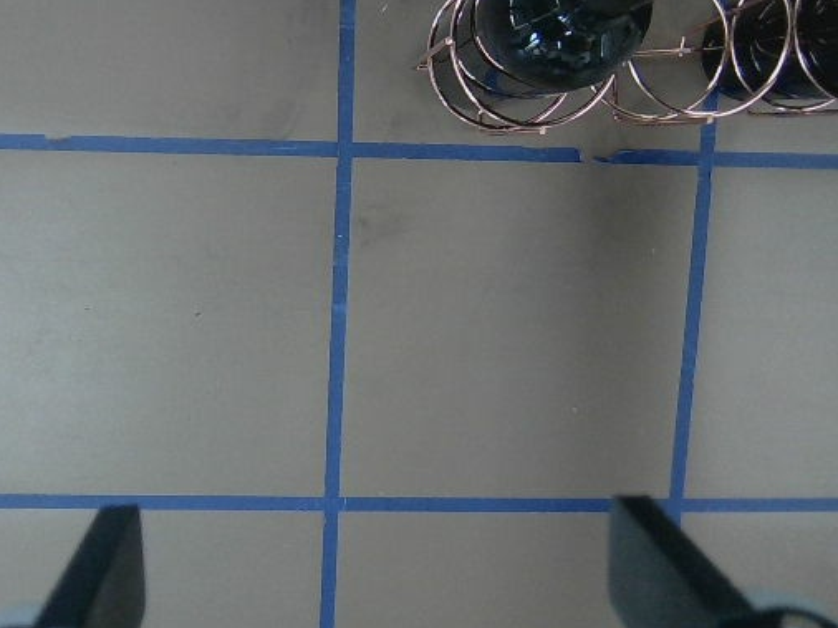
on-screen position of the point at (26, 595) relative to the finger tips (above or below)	below
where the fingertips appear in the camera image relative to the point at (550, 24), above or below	below
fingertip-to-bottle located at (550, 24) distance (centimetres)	22.9
